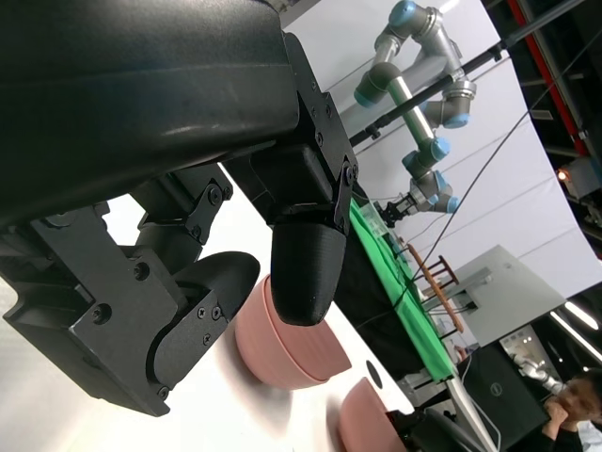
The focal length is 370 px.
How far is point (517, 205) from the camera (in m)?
2.255
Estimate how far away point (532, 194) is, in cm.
223.0
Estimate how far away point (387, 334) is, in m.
1.120
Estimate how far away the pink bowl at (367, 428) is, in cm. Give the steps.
True size ≈ 5.5 cm
Opposite edges: (340, 436), (385, 414)
Size in pixels = √((385 − 340)² + (436 − 414)²) = 50 px
Distance = focal length × true size ÷ size in pixels = 370 × 5.5 ÷ 50 = 40.7 cm
